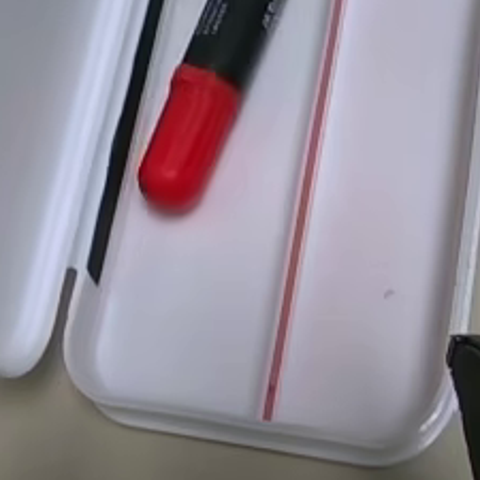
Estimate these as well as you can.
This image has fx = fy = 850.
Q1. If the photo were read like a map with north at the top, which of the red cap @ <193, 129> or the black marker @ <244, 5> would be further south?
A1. The red cap.

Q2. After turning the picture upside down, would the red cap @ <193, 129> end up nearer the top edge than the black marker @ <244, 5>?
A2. Yes.

